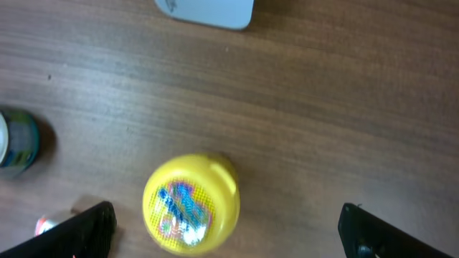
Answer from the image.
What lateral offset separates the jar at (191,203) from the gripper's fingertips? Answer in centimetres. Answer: 1.9 to the left
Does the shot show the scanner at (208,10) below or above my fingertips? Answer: above
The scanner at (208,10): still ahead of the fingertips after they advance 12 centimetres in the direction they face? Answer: yes
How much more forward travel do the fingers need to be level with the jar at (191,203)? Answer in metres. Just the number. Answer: 0.025
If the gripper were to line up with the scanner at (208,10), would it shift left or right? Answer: left
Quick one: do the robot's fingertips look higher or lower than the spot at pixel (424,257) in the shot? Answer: higher
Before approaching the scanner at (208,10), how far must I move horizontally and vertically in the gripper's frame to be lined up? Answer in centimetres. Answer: 1.7 to the left and 8.1 up
